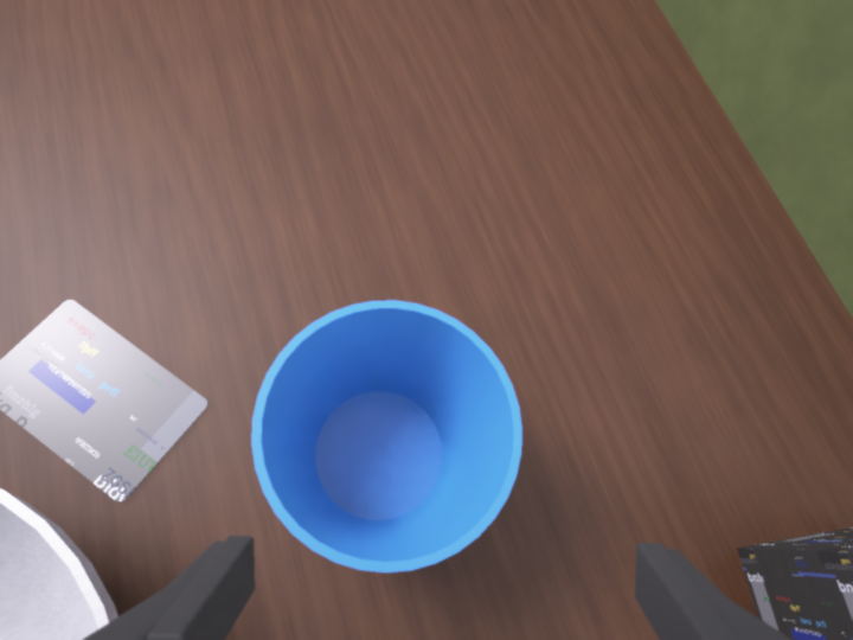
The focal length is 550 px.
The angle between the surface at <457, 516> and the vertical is 11 degrees.
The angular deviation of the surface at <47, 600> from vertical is 51 degrees.
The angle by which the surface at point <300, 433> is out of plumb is 11 degrees.
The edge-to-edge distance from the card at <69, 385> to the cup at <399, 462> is 5 centimetres.
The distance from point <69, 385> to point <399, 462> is 15 centimetres.
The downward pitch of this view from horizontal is 68 degrees.
